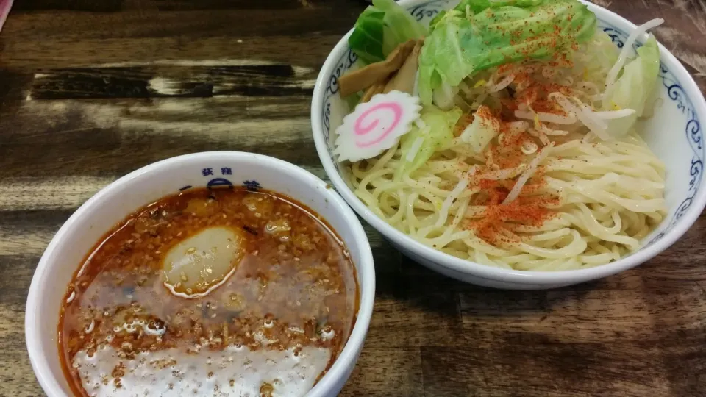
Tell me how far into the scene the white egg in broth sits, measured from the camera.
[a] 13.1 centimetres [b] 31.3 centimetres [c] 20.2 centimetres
b
